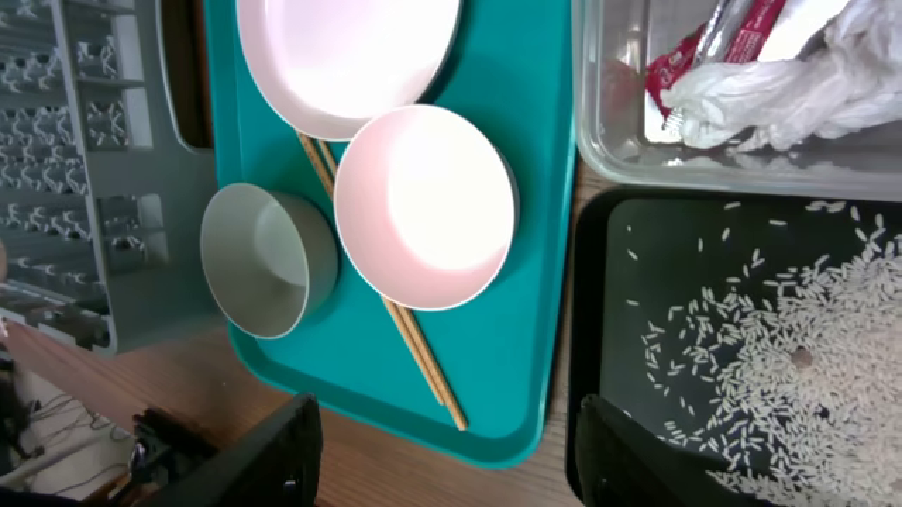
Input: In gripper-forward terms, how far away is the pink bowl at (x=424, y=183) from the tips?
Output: 22 centimeters
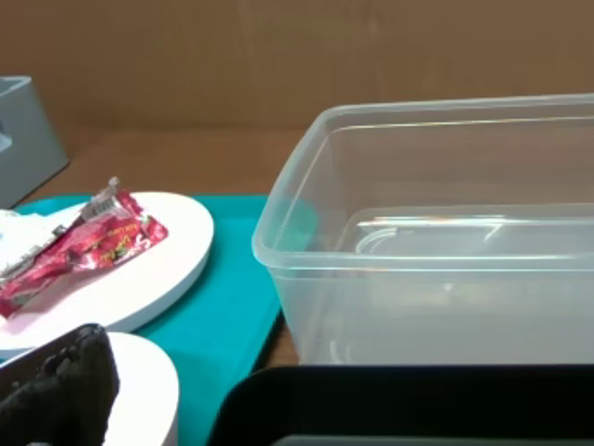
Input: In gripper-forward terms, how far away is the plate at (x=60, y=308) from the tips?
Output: 24 centimeters
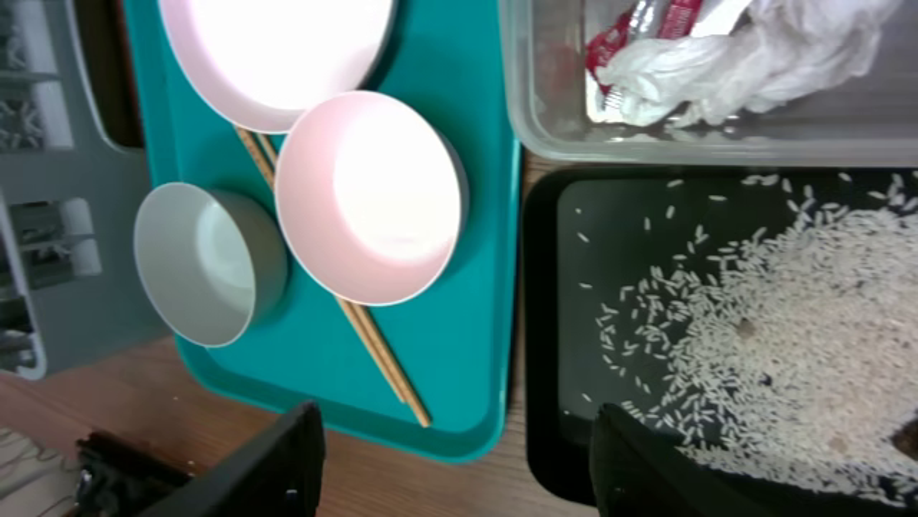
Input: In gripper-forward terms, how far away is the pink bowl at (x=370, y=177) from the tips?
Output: 22 centimeters
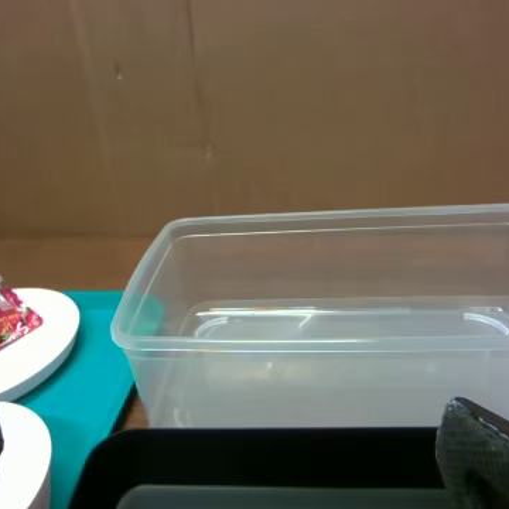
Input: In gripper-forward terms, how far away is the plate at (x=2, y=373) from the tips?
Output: 25 centimeters
